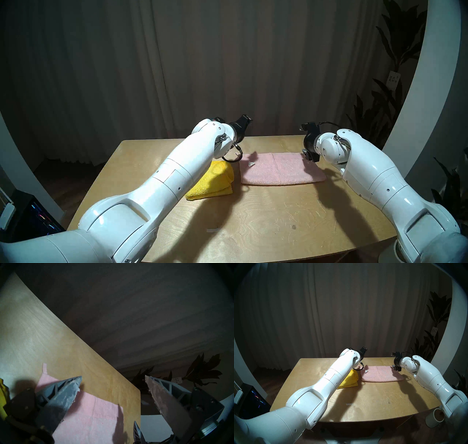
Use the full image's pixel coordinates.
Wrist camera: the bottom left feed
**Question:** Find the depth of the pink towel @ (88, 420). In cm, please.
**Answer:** 21.8 cm.

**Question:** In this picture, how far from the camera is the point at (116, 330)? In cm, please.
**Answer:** 87.0 cm.

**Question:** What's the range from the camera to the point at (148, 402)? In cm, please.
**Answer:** 114.9 cm.

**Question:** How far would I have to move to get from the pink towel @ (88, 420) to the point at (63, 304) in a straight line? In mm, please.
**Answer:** 907 mm.

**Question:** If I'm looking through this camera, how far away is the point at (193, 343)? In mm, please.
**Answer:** 833 mm.

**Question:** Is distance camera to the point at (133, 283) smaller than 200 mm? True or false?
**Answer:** False.

